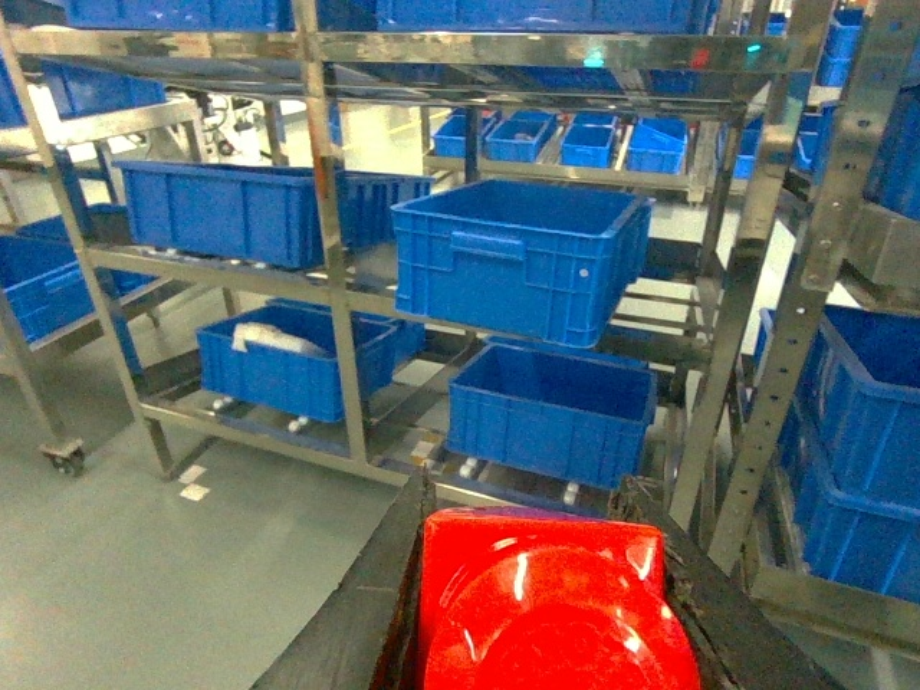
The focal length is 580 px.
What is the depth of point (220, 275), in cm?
112.7
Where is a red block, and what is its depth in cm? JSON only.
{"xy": [545, 605], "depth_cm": 6.5}
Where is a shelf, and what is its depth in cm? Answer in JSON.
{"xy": [332, 216], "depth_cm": 96.5}
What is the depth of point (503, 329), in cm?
85.1
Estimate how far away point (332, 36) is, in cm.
83.0
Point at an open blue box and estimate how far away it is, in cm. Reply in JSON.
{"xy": [554, 410], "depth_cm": 116.2}
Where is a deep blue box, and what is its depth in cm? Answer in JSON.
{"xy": [518, 258], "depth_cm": 77.3}
